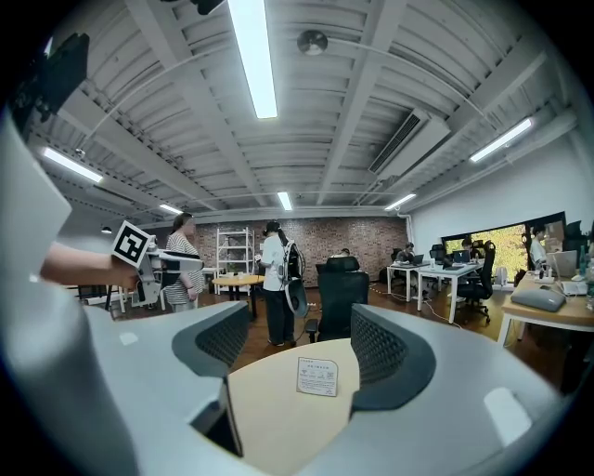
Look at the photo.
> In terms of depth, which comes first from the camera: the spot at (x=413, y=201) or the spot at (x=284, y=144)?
spot at (x=284, y=144)
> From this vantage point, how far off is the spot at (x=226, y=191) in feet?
11.6
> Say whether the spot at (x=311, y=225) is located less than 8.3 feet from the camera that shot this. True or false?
false
